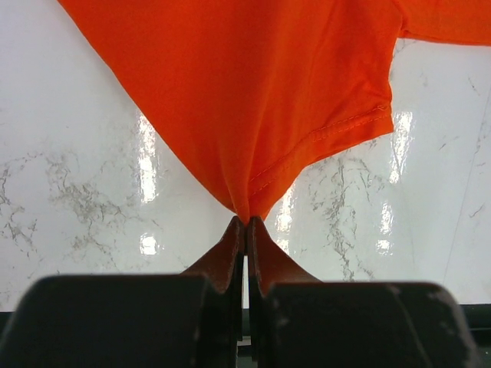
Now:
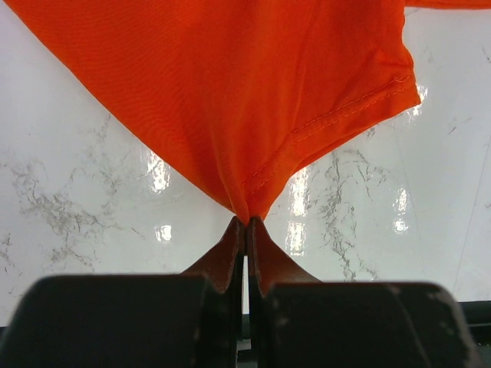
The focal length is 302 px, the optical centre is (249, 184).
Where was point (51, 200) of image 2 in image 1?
[80, 189]
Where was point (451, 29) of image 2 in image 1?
[443, 59]
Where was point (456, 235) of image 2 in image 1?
[444, 241]
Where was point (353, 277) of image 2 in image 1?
[351, 277]
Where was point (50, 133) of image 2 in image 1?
[86, 127]
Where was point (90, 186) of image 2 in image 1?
[117, 178]
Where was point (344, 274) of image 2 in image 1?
[343, 273]
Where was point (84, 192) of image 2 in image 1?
[111, 184]
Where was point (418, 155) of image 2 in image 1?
[413, 166]
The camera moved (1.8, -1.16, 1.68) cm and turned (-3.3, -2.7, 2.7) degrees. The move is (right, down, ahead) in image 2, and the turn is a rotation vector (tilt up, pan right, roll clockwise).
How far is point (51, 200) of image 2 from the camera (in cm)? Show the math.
Match in image 1: (80, 189)
Lens distortion: small
Without the rotation = (80, 189) rotated by (3.3, 2.7, -2.7) degrees = (98, 179)
Shift in x = 98 - 51 = 47 px
Pixels from centre = 98 - 249 = -151 px
Depth = (focal length · move right - pixels from centre · move ahead) / shift = (302 · 1.8 - (-151) · 1.68) / 47 = (543.6 - (-253.68)) / 47 = 797.28 / 47 = 17.0 cm
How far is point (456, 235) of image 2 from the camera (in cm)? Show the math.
Match in image 1: (444, 241)
Lens distortion: small
Without the rotation = (444, 241) rotated by (3.3, 2.7, -2.7) degrees = (465, 215)
Shift in y = 215 - 235 = -20 px
Pixels from centre = 215 - 184 = 31 px
Depth = (focal length · move down - pixels from centre · move ahead) / shift = (302 · (-1.16) - 31 · 1.68) / (-20) = (-350.32 - 52.08) / (-20) = -402.4 / (-20) = 20.1 cm
